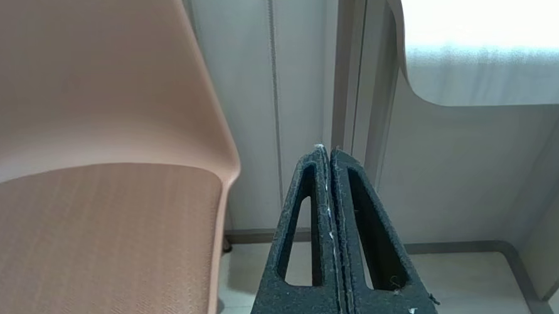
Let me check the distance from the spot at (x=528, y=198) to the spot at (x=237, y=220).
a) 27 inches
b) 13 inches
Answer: a)
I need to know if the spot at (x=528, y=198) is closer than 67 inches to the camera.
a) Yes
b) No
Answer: a)
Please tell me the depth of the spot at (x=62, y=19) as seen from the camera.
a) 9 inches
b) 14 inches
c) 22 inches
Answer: c)
